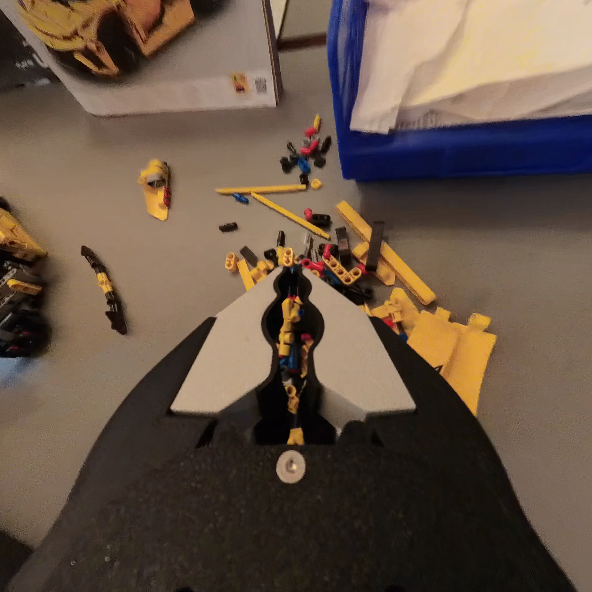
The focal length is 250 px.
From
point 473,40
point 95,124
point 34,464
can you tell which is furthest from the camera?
point 95,124

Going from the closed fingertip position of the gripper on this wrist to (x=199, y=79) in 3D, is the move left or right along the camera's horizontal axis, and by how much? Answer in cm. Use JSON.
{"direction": "left", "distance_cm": 10.0}

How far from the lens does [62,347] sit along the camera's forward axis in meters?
0.229

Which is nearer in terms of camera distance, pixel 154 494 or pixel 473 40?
pixel 154 494

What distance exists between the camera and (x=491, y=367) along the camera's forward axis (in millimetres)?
152

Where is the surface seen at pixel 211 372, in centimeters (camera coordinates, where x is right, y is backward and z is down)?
(-2.5, -7.4, 2.3)

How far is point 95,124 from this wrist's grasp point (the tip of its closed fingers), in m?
0.370

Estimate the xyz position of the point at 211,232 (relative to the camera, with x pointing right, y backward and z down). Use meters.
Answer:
(-0.079, -0.230, -0.059)

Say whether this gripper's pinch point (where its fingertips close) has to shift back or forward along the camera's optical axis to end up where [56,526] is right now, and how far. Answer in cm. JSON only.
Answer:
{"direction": "back", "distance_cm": 10.7}

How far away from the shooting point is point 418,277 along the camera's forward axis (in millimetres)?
177

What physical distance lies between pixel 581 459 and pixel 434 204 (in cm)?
17.3

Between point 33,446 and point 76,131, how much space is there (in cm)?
36.5

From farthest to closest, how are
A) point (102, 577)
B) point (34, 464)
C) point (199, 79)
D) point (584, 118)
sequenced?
point (199, 79), point (34, 464), point (584, 118), point (102, 577)

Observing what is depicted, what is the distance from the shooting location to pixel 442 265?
176 millimetres

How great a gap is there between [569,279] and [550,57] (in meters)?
0.123

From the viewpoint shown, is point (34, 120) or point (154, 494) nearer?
point (154, 494)

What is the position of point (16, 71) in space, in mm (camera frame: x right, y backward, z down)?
(-416, -369, -333)

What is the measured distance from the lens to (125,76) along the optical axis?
27.1 centimetres

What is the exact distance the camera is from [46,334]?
23.7 centimetres

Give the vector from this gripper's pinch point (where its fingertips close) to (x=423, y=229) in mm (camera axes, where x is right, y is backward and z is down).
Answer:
(97, -34, -35)

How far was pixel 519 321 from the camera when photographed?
156mm

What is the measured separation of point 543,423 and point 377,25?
29.1 centimetres

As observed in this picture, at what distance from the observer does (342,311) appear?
9.8 centimetres

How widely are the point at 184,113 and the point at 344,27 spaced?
231 mm

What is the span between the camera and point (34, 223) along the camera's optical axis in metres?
0.289

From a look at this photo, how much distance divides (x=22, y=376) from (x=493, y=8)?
1.532ft

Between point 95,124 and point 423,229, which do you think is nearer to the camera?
point 423,229
